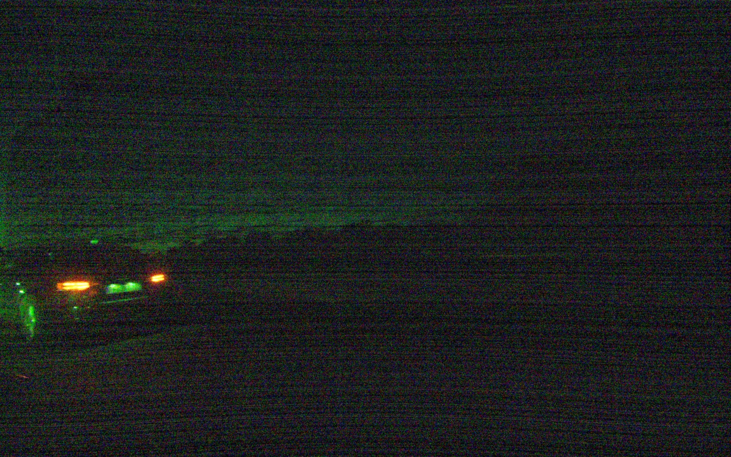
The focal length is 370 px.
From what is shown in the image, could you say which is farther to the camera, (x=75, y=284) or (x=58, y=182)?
(x=58, y=182)

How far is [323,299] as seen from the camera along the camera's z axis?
686 centimetres

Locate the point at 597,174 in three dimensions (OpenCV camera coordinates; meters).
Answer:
(24.54, -6.22, 39.53)

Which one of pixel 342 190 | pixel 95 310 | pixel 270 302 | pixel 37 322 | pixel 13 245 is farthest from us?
pixel 13 245

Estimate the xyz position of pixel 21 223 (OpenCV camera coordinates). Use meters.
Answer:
(-42.11, -1.45, 45.76)

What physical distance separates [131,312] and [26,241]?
2109 inches

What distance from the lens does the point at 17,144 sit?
4987 centimetres

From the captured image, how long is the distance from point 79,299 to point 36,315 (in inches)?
47.5

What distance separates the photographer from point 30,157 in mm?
45209

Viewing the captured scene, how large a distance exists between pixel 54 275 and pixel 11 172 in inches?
2517

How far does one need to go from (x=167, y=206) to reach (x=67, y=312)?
2455 cm

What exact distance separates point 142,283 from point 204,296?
5004mm

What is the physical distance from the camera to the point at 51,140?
43.8 m

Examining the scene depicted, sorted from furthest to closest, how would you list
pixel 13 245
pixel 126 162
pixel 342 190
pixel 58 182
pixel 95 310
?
pixel 13 245 → pixel 58 182 → pixel 126 162 → pixel 342 190 → pixel 95 310

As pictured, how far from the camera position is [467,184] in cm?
1871

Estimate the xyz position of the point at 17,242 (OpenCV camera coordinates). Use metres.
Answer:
(-44.08, 0.90, 47.31)

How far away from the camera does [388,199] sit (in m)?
21.8

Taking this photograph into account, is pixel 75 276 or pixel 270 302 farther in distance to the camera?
pixel 270 302

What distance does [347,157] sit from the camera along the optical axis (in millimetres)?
19587

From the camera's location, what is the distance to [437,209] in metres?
15.5

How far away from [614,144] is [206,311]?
36.9 metres

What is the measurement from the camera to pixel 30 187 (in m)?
44.8

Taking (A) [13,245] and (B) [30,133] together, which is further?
(A) [13,245]
